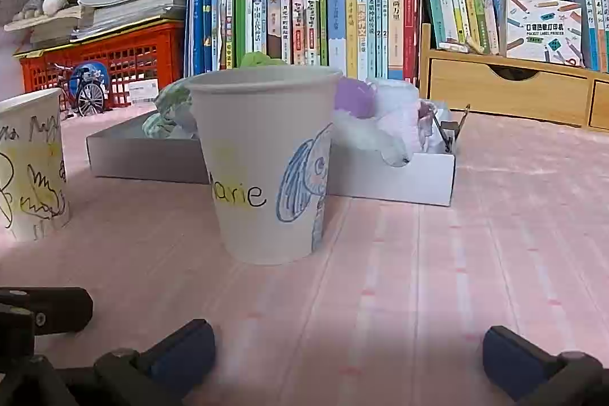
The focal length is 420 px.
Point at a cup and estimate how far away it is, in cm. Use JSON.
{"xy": [263, 121], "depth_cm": 16.9}
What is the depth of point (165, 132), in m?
0.333
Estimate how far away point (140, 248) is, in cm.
21.5
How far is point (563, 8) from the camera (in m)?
0.485
